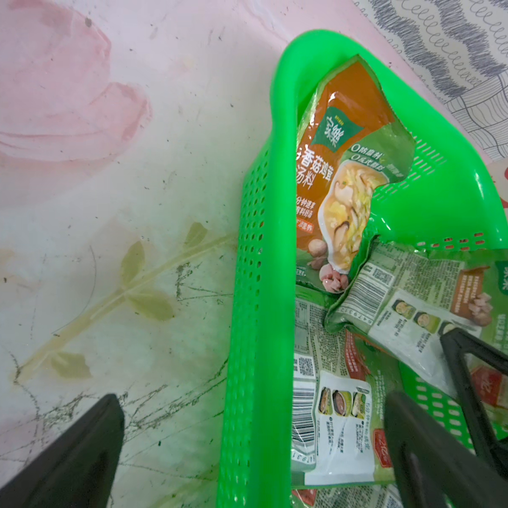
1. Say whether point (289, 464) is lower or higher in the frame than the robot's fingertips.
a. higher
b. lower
b.
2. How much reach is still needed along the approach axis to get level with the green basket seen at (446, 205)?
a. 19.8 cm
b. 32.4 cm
a.
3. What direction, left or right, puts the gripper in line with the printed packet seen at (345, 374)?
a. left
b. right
b.
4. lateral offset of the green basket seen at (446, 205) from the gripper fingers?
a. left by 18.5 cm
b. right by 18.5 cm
b.
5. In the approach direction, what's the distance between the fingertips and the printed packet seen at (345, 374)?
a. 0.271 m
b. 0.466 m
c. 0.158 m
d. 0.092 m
d.
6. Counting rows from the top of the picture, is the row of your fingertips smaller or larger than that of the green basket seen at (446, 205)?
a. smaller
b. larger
b.
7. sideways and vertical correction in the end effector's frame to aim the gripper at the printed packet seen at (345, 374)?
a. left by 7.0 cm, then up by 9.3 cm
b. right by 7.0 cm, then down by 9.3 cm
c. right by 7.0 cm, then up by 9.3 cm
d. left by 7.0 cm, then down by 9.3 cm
b.
